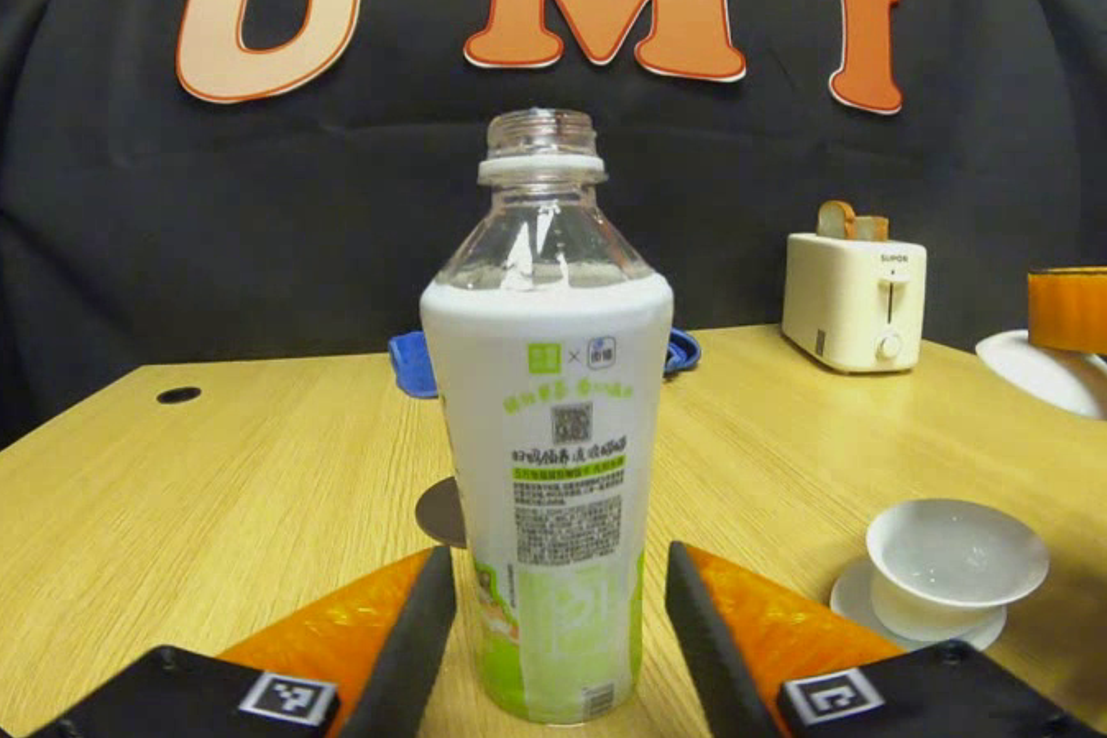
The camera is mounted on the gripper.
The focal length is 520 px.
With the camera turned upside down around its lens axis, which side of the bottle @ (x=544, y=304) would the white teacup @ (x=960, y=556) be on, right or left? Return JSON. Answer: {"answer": "left"}
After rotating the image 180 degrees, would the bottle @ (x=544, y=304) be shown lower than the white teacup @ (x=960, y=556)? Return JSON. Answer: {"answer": "yes"}
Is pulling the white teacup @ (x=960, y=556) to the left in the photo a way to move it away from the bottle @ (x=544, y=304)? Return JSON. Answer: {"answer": "no"}
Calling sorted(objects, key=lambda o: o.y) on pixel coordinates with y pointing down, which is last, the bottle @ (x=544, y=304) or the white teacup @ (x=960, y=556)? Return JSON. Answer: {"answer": "the white teacup"}
